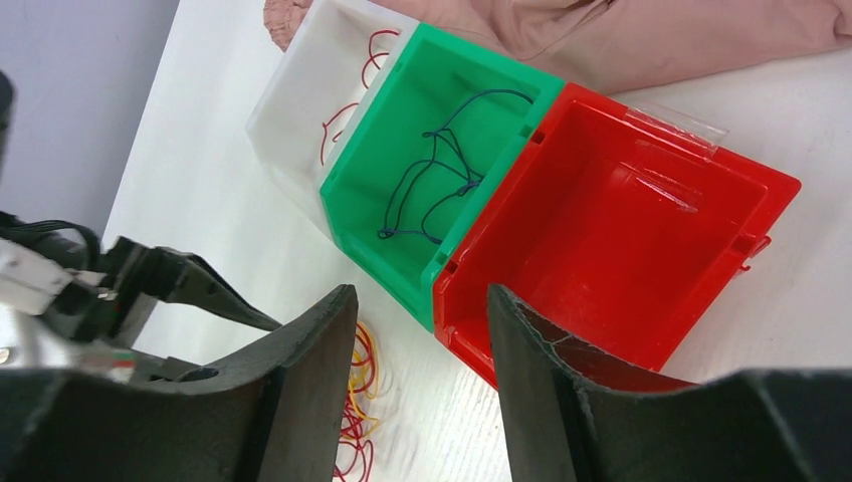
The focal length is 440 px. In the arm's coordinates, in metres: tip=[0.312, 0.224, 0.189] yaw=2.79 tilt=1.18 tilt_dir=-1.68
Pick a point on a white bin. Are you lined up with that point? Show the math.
White bin: pixel (314, 85)
Going straight down, the gripper lands at: (551, 316)
Gap right in the image: about -0.188 m
Gap up in the image: about 0.214 m
Image right, in the arm's axes = (cos(yaw), sin(yaw)) = (cos(2.79), sin(2.79)) = (-0.939, 0.344)
Image up, in the arm's axes = (-sin(yaw), cos(yaw)) = (-0.344, -0.939)
Move = gap right * image right + gap up * image up = -0.188 * (-0.939, 0.344) + 0.214 * (-0.344, -0.939) = (0.103, -0.266) m
Target = tip + move = (0.312, 0.224) + (0.103, -0.266) = (0.415, -0.042) m
Length of the move = sqrt(0.103^2 + (-0.266)^2) = 0.285 m
Lined up (within 0.02 m)? 0.285 >= 0.02, so no
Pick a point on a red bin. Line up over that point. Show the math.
Red bin: pixel (628, 216)
Going straight down, the gripper lands at: (551, 316)
Gap right in the image: about 0.055 m
Gap up in the image: about 0.064 m
Image right, in the arm's axes = (cos(yaw), sin(yaw)) = (cos(2.79), sin(2.79)) = (-0.939, 0.344)
Image up, in the arm's axes = (-sin(yaw), cos(yaw)) = (-0.344, -0.939)
Move = gap right * image right + gap up * image up = 0.055 * (-0.939, 0.344) + 0.064 * (-0.344, -0.939) = (-0.074, -0.041) m
Target = tip + move = (0.312, 0.224) + (-0.074, -0.041) = (0.238, 0.183) m
Length of the move = sqrt((-0.074)^2 + (-0.041)^2) = 0.085 m
Lined up already (within 0.02 m)? 0.085 >= 0.02, so no
